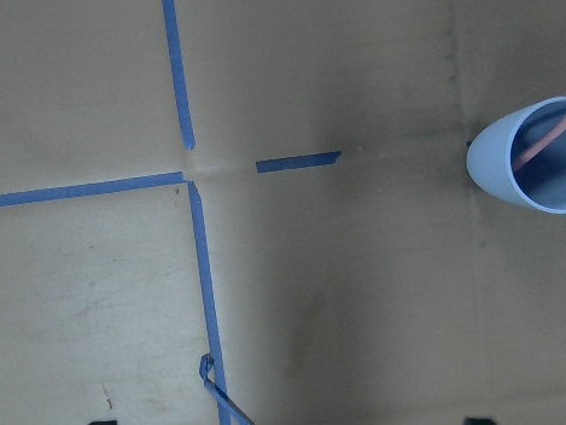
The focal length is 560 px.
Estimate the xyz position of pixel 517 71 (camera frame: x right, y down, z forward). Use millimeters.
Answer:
(198, -119, 486)

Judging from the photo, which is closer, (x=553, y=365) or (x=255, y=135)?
(x=255, y=135)

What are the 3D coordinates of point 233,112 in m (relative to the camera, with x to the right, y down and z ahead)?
(-0.042, -0.085, 0.477)

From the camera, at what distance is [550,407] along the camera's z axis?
0.52m

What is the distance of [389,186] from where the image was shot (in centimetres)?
48.9

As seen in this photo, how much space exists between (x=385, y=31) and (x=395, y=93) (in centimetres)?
5.2

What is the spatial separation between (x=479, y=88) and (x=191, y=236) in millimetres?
277

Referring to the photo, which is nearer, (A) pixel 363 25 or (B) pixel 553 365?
(A) pixel 363 25

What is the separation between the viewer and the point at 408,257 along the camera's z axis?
0.50 m

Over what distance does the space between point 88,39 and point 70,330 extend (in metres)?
0.25

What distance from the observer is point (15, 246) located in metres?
0.48

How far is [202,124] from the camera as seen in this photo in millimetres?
476

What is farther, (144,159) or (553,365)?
(553,365)

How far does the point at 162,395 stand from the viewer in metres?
0.50

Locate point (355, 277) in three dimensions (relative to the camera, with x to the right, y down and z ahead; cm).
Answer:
(6.4, 5.7, 49.5)

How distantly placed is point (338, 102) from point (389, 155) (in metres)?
0.06

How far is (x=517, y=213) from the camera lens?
0.50 m

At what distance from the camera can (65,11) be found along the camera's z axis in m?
0.46

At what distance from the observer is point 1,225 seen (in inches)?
18.72

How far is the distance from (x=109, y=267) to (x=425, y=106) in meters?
0.31

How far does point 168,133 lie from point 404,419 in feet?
1.09
